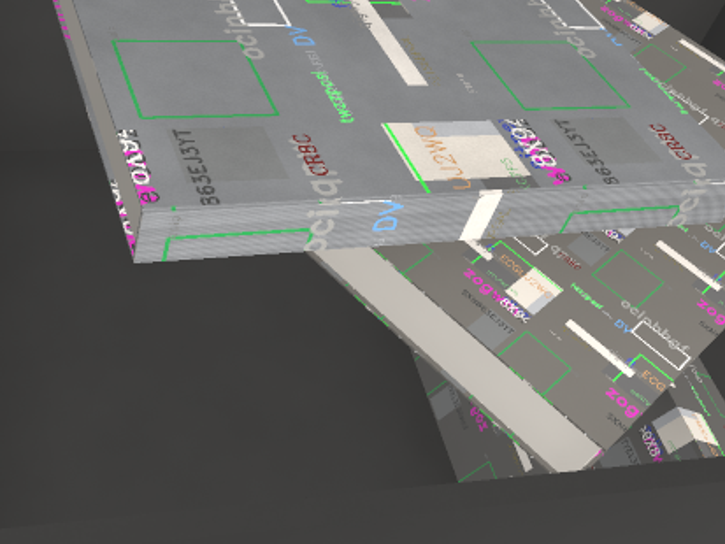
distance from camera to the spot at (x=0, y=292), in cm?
~43.2 cm
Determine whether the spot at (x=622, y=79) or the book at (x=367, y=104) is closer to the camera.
The book at (x=367, y=104)
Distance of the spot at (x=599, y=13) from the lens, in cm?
~44.9 cm
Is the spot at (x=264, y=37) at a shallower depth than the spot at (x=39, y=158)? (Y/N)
Y
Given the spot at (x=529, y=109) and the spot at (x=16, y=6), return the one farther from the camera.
The spot at (x=16, y=6)
